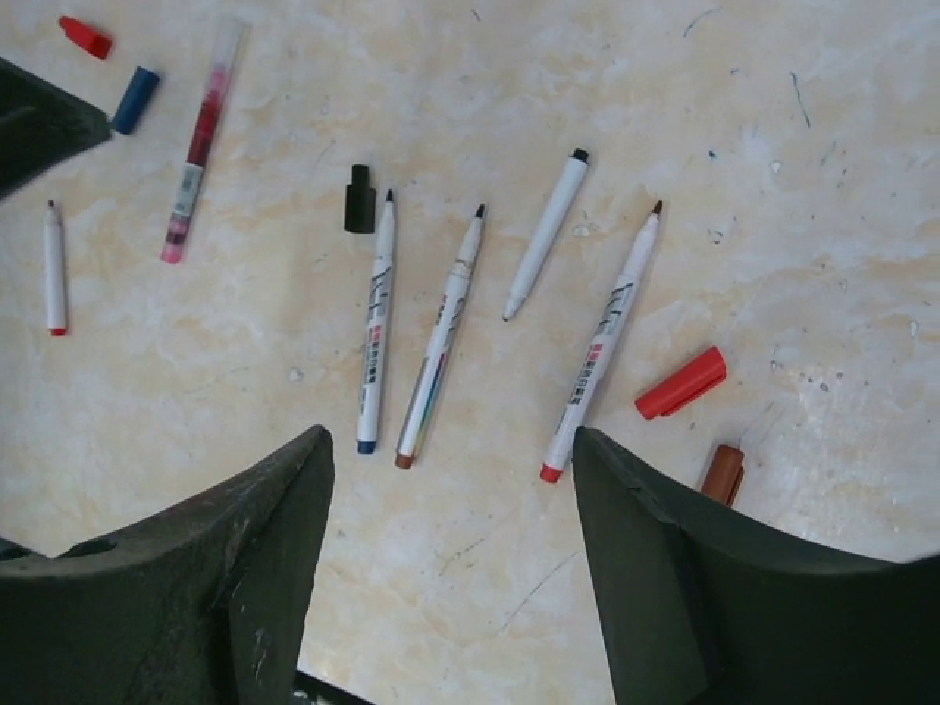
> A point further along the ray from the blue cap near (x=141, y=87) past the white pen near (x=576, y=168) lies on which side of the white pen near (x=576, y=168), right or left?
right
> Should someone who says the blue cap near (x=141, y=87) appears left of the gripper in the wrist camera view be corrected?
no
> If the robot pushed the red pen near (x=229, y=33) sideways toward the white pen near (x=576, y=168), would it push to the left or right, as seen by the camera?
right
